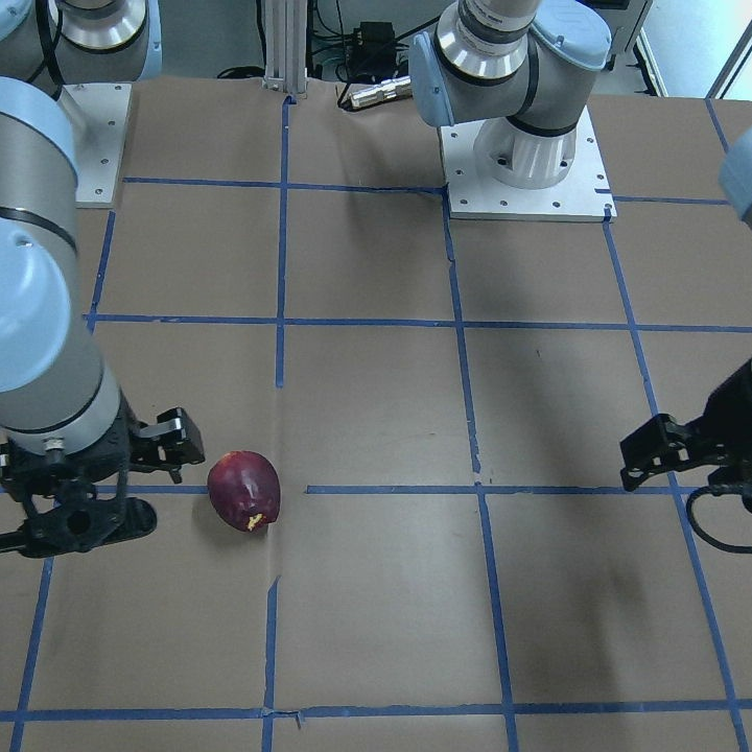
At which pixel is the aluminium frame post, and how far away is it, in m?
(285, 59), 1.145 m
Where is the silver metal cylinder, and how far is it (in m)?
(384, 90), 1.173 m
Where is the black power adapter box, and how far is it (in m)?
(373, 48), 2.242 m
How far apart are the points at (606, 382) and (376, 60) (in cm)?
162.3
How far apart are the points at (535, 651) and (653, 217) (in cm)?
67.5
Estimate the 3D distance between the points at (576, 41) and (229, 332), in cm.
57.2
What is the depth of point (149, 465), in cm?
56.8
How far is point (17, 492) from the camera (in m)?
0.562
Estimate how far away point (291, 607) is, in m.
0.788
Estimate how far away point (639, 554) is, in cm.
83.4
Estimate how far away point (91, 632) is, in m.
0.766
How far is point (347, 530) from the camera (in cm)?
83.3
